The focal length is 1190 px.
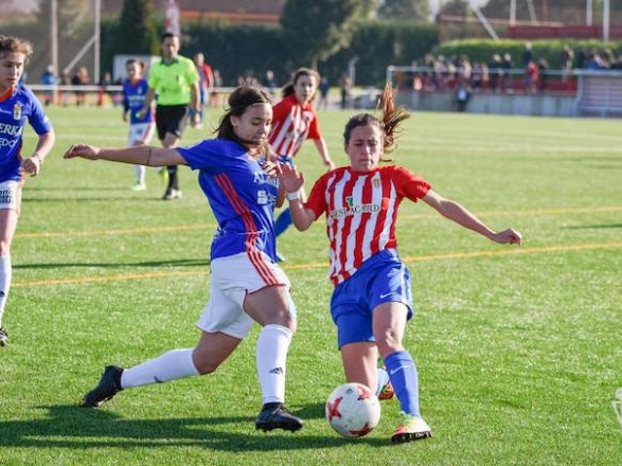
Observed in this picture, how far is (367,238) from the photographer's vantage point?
637 cm

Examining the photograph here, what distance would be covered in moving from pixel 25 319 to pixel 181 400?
2.51 meters

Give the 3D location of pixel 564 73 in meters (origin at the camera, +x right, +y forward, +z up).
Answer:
(11.95, 56.09, 7.52)

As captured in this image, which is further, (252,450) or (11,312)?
(11,312)

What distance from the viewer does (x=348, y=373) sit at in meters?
6.14

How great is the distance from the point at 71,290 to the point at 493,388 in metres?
4.24

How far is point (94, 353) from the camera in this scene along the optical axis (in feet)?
24.8

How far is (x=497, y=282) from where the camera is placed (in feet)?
35.2

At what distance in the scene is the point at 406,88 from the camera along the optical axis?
2485 inches

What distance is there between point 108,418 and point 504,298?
184 inches

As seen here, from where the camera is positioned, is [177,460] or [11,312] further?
[11,312]

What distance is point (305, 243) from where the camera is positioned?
13.1 metres

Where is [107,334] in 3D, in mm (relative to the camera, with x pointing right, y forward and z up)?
(-1387, 8125, -690)

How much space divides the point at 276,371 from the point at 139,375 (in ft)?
2.79

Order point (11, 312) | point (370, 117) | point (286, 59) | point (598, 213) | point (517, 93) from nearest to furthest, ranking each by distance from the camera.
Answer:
point (370, 117) < point (11, 312) < point (598, 213) < point (517, 93) < point (286, 59)

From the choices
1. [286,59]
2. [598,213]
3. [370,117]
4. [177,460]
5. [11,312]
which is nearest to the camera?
[177,460]

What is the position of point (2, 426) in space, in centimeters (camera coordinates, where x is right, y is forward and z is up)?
(-153, 591, -96)

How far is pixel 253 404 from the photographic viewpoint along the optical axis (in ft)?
21.1

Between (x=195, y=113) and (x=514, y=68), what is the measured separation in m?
49.0

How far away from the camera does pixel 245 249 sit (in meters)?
5.99

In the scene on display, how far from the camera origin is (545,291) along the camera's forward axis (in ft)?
33.7

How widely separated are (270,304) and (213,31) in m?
69.3

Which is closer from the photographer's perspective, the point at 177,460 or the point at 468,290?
the point at 177,460
